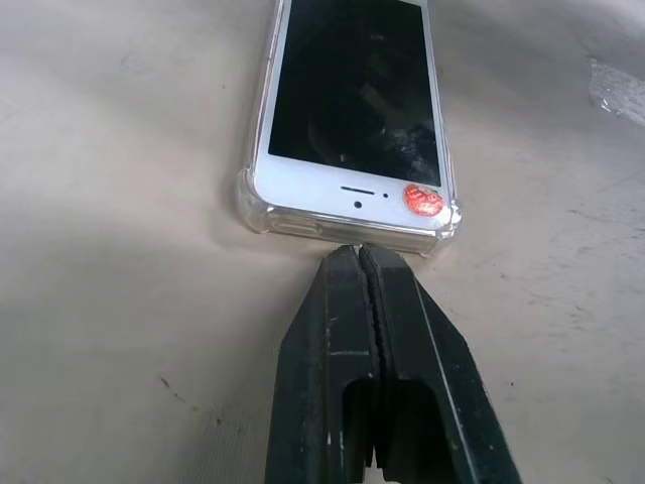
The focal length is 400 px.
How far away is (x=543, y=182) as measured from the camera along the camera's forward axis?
0.135 meters

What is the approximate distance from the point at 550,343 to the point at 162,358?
0.317ft

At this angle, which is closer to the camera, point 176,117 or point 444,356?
point 444,356

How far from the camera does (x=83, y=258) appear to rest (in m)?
0.091

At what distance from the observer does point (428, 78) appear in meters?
0.135

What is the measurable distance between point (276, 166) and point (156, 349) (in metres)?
0.052

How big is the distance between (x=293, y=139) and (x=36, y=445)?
0.290 feet

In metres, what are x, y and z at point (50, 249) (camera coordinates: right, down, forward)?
(-0.063, 0.001, 0.090)

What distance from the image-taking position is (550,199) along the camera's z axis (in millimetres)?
131

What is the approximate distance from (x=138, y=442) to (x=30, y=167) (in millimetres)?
72

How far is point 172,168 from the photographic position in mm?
107

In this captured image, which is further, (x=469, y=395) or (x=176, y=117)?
(x=176, y=117)

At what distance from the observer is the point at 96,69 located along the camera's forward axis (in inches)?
4.63

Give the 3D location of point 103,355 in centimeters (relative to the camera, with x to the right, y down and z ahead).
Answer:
(-4.6, 2.4, 8.3)

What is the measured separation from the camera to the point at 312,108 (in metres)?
0.117

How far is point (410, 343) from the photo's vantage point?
62mm

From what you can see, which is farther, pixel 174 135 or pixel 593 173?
pixel 593 173
